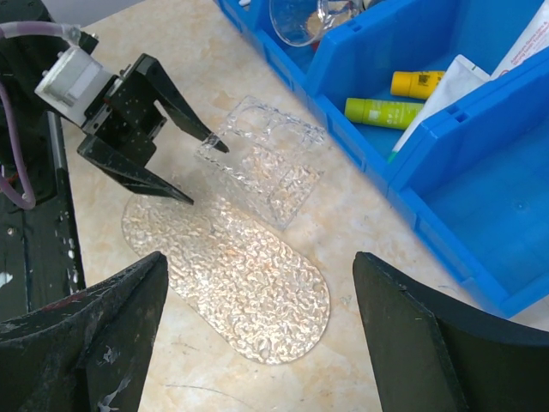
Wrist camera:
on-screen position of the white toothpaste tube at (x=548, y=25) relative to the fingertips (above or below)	above
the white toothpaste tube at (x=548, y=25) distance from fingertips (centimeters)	39.1
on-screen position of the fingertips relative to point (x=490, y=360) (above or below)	above
